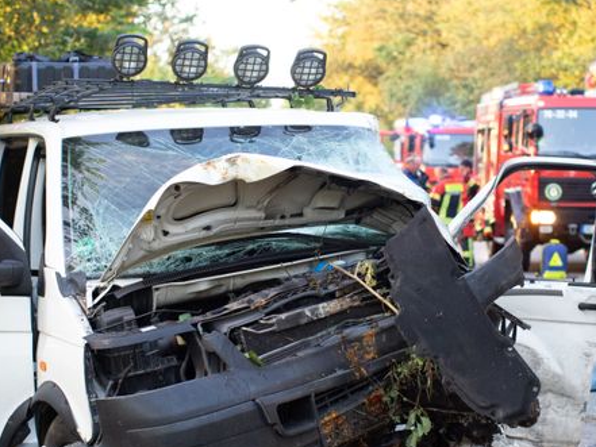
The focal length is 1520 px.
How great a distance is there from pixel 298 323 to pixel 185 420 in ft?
2.14

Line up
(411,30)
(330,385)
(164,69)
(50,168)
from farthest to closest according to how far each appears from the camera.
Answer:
(411,30) → (164,69) → (50,168) → (330,385)

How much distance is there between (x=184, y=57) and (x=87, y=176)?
2078mm

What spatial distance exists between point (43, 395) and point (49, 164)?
3.74 ft

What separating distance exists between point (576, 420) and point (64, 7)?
1296cm

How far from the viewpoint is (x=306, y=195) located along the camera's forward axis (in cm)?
648

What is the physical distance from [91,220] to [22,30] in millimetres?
10749

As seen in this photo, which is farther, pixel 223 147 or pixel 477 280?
pixel 223 147

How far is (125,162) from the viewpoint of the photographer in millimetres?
6984

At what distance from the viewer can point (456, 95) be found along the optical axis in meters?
66.1

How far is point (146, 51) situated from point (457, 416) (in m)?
3.59

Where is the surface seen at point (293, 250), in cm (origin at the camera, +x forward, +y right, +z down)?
(658, -2, 12)

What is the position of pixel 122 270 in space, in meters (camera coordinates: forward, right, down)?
(6.21, -0.72, 0.19)

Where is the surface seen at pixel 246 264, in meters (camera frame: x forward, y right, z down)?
(6.46, -0.22, 0.17)

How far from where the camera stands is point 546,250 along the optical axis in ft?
57.5

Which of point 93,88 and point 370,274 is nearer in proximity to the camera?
point 370,274

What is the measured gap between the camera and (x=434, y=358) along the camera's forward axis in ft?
19.0

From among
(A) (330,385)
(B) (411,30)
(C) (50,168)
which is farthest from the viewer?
(B) (411,30)

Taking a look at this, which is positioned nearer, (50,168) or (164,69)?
(50,168)

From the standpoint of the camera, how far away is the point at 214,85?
8099 mm

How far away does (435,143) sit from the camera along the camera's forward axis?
3543cm

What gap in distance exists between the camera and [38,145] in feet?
23.8

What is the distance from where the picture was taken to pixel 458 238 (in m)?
7.11
